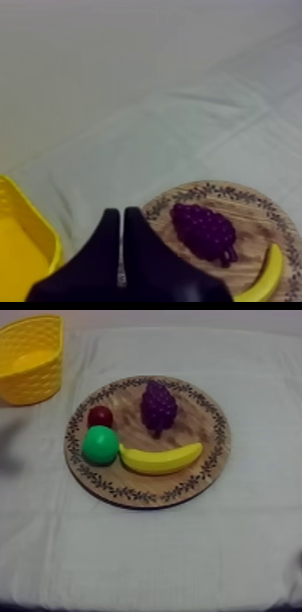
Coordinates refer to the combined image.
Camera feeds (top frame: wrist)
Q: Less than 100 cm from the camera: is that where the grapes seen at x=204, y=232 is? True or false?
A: true
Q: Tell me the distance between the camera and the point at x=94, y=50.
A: about 57.0 cm
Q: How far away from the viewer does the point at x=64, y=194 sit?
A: about 57.2 cm
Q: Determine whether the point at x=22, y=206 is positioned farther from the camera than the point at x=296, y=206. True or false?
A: false
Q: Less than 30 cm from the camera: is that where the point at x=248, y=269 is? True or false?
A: false
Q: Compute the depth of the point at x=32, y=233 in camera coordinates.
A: about 49.3 cm
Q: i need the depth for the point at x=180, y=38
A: about 68.3 cm
